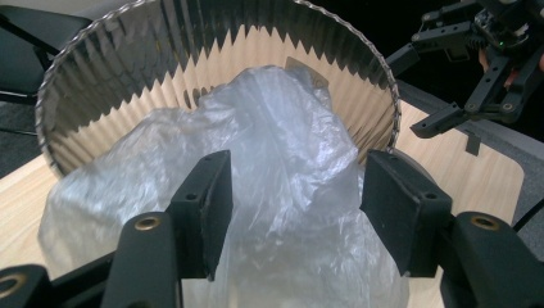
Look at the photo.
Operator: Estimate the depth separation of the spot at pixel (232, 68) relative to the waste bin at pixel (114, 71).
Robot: 60 millimeters
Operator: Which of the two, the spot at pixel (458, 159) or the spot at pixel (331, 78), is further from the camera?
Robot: the spot at pixel (458, 159)
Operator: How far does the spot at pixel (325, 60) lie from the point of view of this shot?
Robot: 236 millimeters
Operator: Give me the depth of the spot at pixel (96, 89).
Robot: 196 millimeters
